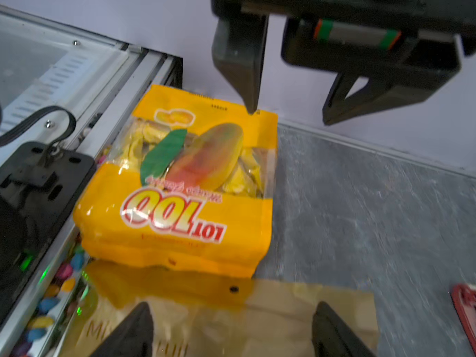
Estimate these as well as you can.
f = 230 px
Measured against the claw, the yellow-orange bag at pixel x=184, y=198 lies left.
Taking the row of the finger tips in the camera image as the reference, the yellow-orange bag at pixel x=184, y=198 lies above it.
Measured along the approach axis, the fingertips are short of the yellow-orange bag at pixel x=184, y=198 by 8.1 centimetres.
